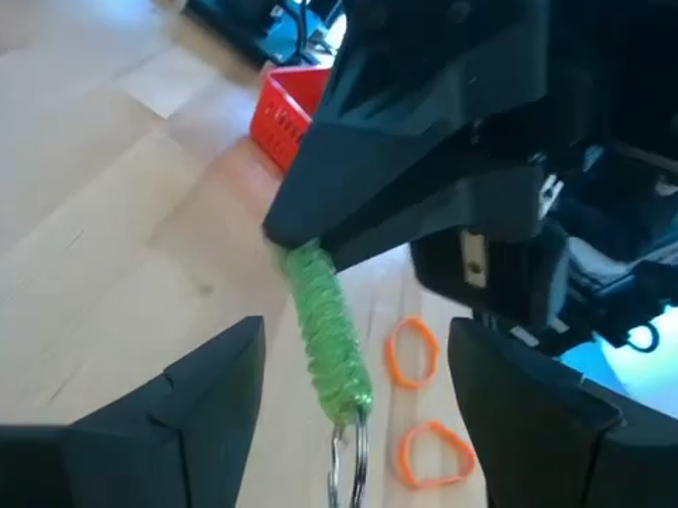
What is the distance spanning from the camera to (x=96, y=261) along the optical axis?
0.233 metres

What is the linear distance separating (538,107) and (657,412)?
3.80 inches

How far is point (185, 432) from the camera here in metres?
0.057

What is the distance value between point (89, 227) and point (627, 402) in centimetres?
25.1

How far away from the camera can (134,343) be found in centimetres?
21.9

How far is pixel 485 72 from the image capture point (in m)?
0.111

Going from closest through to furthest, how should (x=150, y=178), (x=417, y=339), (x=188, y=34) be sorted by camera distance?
(x=150, y=178) → (x=417, y=339) → (x=188, y=34)

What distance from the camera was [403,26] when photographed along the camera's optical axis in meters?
0.123

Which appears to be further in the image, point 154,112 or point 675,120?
point 154,112

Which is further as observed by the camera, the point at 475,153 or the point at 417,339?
the point at 417,339

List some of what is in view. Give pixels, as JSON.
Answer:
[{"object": "metal ring", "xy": [345, 448]}]

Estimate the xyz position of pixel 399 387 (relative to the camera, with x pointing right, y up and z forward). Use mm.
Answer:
(42, -95, 326)

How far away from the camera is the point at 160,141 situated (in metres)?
0.318

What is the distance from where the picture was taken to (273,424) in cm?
24.3

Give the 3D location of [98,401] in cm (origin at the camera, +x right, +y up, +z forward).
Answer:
(-10.6, -6.5, 19.3)

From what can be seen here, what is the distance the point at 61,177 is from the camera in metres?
0.248

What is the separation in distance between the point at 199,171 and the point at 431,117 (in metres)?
0.249

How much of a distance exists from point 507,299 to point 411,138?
101mm
